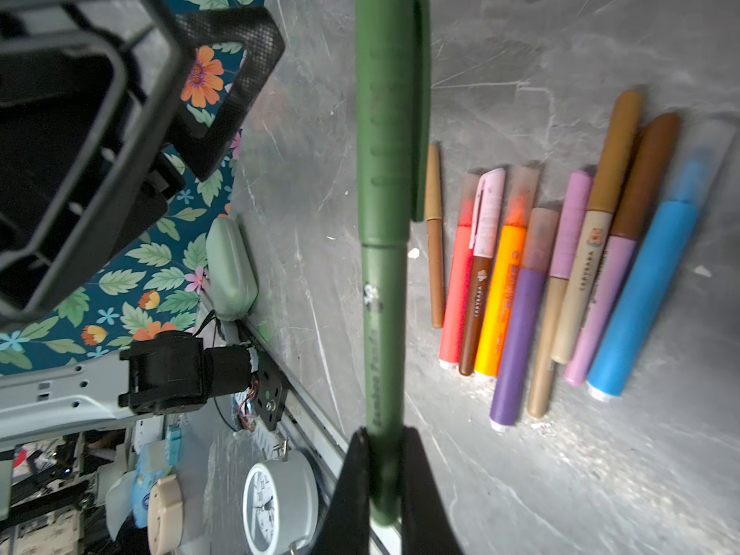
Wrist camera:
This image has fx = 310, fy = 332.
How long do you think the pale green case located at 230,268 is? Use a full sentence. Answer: The longest measurement of the pale green case located at 230,268 is around 17.1 centimetres.
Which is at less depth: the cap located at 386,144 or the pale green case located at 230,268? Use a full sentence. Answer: In this photo, of the cap located at 386,144 and the pale green case located at 230,268, the one closer to the camera is the cap.
